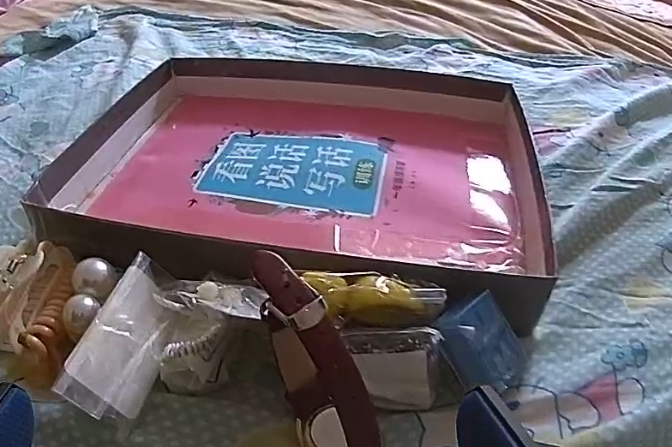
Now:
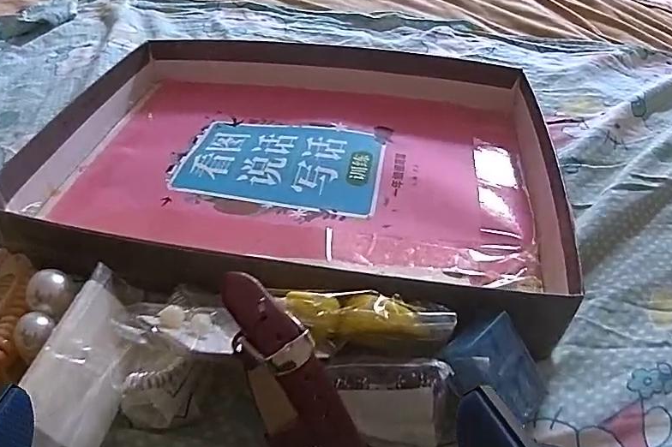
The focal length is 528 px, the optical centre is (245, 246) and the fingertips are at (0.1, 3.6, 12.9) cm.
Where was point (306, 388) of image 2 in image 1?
[322, 344]
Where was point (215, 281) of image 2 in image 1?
[241, 267]
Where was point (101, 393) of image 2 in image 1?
[143, 361]
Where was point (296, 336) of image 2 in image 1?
[313, 299]
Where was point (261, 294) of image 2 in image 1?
[284, 267]
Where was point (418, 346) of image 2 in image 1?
[414, 320]
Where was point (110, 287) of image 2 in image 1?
[149, 272]
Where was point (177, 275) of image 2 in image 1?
[206, 264]
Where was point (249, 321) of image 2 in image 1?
[275, 288]
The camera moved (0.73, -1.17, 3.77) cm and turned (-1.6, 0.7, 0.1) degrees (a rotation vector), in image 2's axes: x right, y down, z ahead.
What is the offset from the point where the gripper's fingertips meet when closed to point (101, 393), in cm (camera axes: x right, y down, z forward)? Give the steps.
Match in image 1: (143, 361)
Lens distortion: too large to triangulate
Depth by eye ≈ 19.4 cm
Right of the camera ≈ -5.6 cm
Down from the camera ≈ 5.7 cm
From the fingertips = (right, down, depth) − fingertips = (-5.6, 5.7, 19.4) − (0.1, 3.6, 12.9) = (-5.7, 2.1, 6.5) cm
Would the fingertips close on that exact spot? no
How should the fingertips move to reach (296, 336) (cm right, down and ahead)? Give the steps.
Match in image 1: (313, 299)
Lens distortion: small
Without the rotation = (313, 299) rotated by (1.6, -0.7, -0.1) degrees = (306, 284)
Disparity in y = 284 − 336 = -52 px
Pixels from centre = 284 − 246 = 38 px
Depth = (focal length × move down − pixels from centre × move ahead) / disparity = (528 × (-1.17) − 38 × 3.77) / (-52) = (-617.76 − 143.26) / (-52) = -761.02 / (-52) = 14.6 cm
Right of the camera = (x − centre x) × depth / focal length = (296 − 245) × 14.6 / 528 = 1.4 cm
Down from the camera = (y − centre y) × depth / focal length = (336 − 246) × 14.6 / 528 = 2.5 cm
From the fingertips = (right, down, depth) − fingertips = (1.4, 2.5, 14.6) − (0.1, 3.6, 12.9) = (1.3, -1.1, 1.7) cm
Would the fingertips close on that exact spot? no
